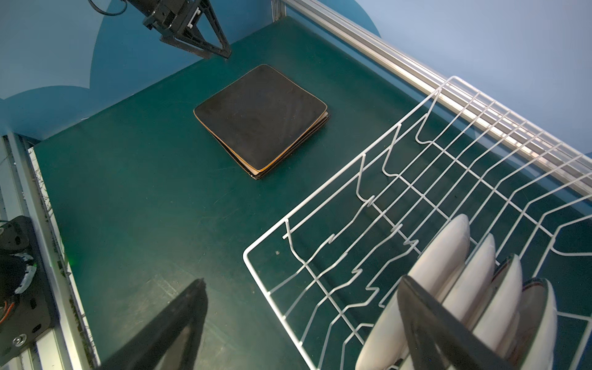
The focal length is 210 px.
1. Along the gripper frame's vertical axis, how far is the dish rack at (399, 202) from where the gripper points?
down by 5.3 inches
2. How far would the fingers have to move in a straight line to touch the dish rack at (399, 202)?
~13.3 inches
